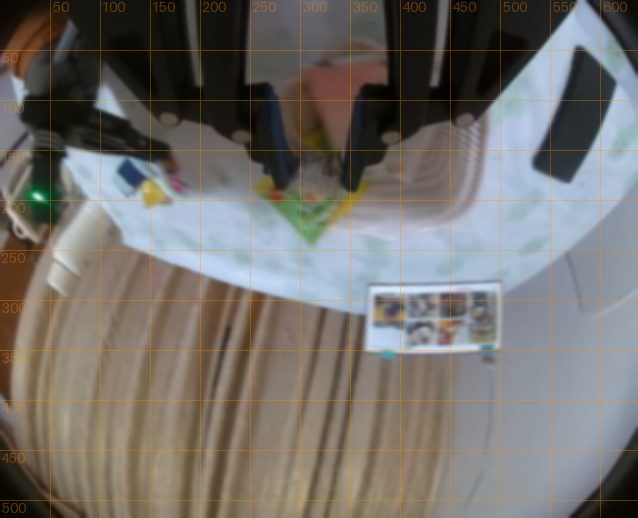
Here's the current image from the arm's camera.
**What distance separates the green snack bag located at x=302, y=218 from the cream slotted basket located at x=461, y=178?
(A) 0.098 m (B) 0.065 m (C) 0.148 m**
C

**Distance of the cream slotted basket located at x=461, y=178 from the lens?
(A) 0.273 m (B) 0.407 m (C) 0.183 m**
C

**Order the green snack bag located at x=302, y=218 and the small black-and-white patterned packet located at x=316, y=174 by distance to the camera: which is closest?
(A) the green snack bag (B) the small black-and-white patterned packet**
B

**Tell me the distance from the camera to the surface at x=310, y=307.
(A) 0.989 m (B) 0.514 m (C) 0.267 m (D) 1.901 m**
A

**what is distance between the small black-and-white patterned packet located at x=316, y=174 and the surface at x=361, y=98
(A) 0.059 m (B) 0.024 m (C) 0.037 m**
A

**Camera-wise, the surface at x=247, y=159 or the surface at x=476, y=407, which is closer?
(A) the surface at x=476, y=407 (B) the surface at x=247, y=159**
B

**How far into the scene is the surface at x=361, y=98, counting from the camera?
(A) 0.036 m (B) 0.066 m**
B

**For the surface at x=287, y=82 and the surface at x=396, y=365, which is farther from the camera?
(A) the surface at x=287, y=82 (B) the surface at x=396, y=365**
B

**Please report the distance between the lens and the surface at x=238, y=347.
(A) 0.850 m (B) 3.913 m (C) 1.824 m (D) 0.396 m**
A

